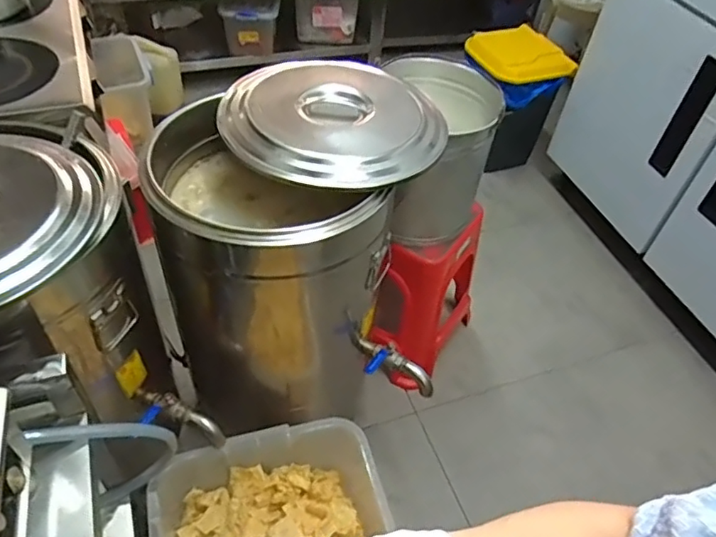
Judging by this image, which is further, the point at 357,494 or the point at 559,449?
the point at 559,449

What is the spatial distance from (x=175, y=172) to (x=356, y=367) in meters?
0.57

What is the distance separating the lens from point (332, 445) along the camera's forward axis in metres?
1.18

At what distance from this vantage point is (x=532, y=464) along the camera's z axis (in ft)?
4.69

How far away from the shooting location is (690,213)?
163.8cm

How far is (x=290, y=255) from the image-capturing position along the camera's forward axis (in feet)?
3.44

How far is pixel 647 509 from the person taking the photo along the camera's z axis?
0.34 m

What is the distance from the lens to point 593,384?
1.64m

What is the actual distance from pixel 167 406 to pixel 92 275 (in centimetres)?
31.3

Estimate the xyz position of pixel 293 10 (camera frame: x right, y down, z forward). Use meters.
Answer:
(-0.279, -1.122, 2.446)

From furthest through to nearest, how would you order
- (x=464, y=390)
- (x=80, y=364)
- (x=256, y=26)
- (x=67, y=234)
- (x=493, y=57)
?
1. (x=256, y=26)
2. (x=493, y=57)
3. (x=464, y=390)
4. (x=80, y=364)
5. (x=67, y=234)

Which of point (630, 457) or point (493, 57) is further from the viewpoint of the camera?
point (493, 57)

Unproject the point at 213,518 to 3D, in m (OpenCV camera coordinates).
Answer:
(-0.284, 0.490, 1.106)

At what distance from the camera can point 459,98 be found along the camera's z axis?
1.27 metres

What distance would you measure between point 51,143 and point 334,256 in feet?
1.68

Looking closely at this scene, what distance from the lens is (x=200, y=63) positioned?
7.920 ft

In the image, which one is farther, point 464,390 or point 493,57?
point 493,57

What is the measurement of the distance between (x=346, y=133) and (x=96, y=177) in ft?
1.36

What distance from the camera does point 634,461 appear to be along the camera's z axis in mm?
1441

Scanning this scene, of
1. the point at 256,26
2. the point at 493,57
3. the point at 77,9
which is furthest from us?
the point at 256,26

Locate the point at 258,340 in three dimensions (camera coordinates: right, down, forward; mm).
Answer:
(-200, 146, 1138)

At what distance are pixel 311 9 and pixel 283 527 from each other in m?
2.11

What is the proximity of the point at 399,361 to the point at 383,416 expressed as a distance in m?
0.42
